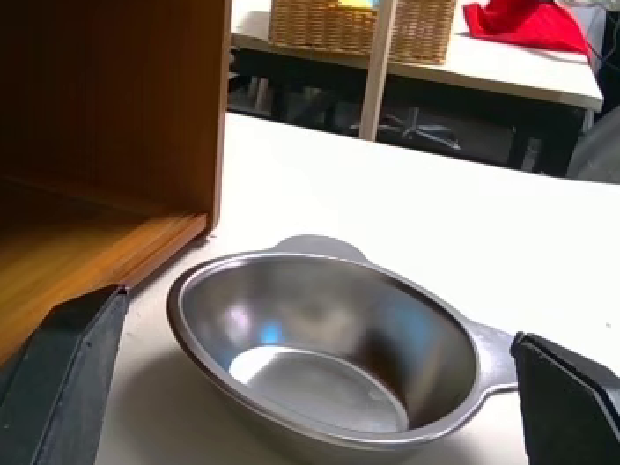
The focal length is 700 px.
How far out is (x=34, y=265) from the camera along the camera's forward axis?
1.113 ft

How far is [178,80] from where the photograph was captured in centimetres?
38.0

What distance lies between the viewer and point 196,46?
36.7 centimetres

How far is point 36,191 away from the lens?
1.380ft

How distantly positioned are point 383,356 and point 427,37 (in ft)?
2.621

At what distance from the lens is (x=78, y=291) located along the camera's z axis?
1.037 ft

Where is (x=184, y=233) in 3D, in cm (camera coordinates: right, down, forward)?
(-7.0, 0.1, 38.7)

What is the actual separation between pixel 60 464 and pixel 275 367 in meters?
0.256

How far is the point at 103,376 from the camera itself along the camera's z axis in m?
0.094

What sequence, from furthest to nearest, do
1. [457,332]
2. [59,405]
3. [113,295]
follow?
1. [457,332]
2. [113,295]
3. [59,405]

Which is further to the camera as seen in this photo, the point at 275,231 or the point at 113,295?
the point at 275,231

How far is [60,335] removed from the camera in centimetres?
8.2

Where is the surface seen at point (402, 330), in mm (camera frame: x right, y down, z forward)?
(43, 46, 323)

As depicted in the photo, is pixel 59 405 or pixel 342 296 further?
pixel 342 296

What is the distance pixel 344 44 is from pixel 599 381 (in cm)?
100.7

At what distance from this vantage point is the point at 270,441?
263 millimetres

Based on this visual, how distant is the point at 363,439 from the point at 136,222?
21.4 cm

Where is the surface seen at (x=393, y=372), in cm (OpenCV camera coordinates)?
(3.8, 6.5, 32.0)

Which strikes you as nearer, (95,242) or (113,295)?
(113,295)

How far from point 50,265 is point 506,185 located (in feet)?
1.341

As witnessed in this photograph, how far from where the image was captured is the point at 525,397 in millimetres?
106

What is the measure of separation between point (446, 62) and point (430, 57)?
0.066 m

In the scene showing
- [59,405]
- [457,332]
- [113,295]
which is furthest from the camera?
[457,332]
